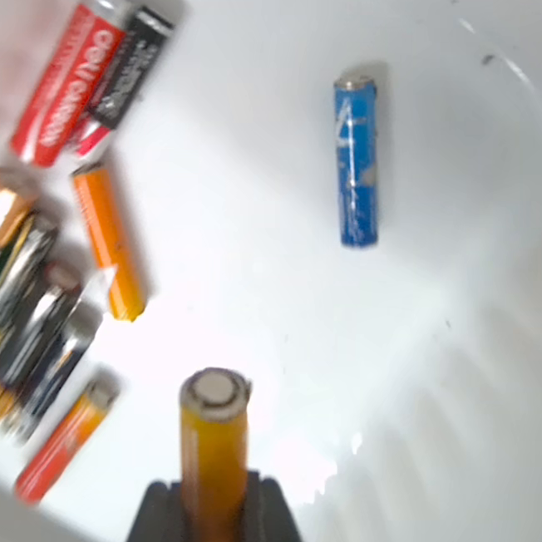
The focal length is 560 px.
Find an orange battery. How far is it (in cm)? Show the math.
Position in the image: (91, 179)
Edges: (88, 165), (131, 321)
Size in pixels = √((131 − 88)² + (321 − 165)²) = 162 px
Physical size ≈ 4.4 cm
Distance = focal length × physical size ÷ size in pixels = 560 × 4.4 ÷ 162 = 15.2 cm
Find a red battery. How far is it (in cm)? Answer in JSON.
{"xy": [91, 36], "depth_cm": 14.3}
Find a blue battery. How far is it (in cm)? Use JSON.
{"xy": [357, 88], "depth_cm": 14.6}
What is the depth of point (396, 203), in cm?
15.8
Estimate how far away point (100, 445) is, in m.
0.184
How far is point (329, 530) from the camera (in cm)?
17.9
